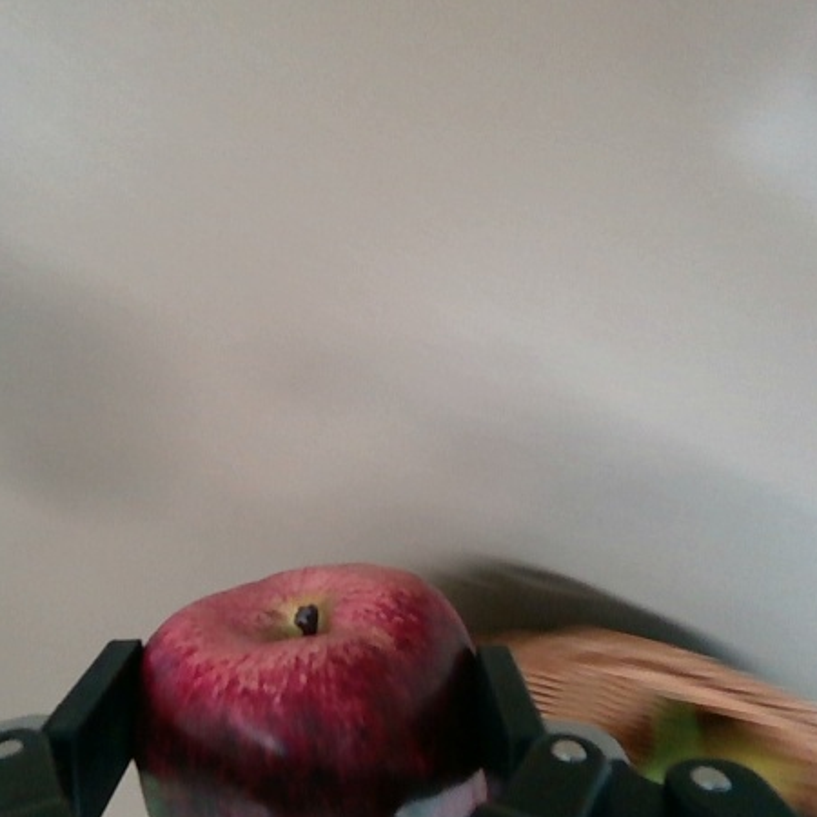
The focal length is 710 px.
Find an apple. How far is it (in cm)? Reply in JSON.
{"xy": [307, 712], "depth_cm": 12.3}
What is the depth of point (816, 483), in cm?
39.4
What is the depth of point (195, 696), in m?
0.131
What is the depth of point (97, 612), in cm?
34.6
